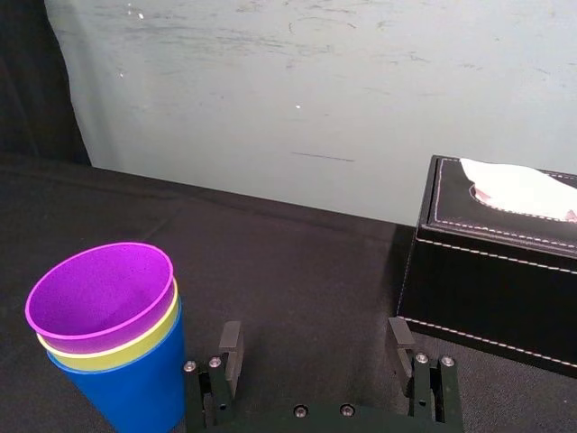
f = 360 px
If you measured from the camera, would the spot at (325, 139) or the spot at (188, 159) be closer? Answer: The spot at (325, 139)
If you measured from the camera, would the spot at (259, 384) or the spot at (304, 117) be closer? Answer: The spot at (259, 384)
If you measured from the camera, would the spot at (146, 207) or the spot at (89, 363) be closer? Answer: The spot at (89, 363)
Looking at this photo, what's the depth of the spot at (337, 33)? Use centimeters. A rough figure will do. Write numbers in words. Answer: Fifty-five centimetres
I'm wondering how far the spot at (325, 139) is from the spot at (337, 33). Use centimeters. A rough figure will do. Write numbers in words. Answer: Seventeen centimetres
